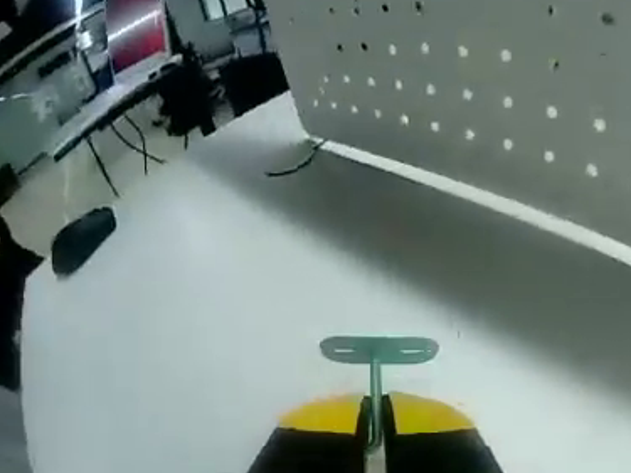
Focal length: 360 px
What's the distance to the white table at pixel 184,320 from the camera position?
That's 22 cm.

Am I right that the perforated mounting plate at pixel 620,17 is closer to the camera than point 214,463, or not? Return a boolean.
True

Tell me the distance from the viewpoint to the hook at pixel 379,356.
Maybe 13 cm.

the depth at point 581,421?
Depth: 10 cm.

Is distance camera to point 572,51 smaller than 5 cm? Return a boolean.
False

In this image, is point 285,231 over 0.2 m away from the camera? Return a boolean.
True

